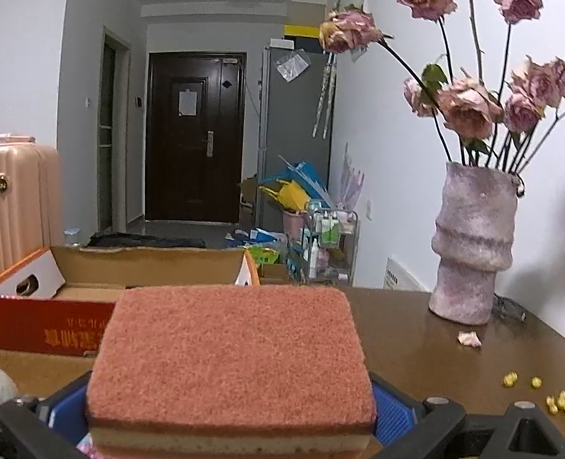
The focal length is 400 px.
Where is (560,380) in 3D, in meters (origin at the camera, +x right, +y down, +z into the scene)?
(0.371, 0.176, 0.404)

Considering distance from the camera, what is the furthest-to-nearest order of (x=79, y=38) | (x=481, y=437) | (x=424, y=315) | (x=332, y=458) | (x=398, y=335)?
(x=79, y=38)
(x=424, y=315)
(x=398, y=335)
(x=332, y=458)
(x=481, y=437)

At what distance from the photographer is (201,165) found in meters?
4.708

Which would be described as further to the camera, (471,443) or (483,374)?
(483,374)

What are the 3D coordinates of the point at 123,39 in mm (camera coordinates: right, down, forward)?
(-1544, -2012, 3587)

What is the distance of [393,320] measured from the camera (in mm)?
560

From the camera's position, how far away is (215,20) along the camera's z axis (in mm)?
4290

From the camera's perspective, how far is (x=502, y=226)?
524 millimetres

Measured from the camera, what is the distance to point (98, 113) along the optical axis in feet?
10.550

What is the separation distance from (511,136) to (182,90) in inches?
178.74

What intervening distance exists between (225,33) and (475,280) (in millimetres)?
4582

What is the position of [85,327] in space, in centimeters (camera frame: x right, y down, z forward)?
(-20.2, 9.8, 37.1)

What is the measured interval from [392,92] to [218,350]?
1.712 meters

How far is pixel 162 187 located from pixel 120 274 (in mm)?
4344

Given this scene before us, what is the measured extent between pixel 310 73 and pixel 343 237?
1492mm

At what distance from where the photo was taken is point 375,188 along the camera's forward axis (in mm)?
1855

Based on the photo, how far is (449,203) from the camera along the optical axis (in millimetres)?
567

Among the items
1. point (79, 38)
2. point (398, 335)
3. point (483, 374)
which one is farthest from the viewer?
point (79, 38)

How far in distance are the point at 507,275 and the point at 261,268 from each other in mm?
1761

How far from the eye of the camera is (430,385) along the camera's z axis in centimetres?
39.4

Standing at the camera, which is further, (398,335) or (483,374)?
(398,335)

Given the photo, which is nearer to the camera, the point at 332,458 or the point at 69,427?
the point at 69,427

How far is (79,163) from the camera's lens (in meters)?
2.917
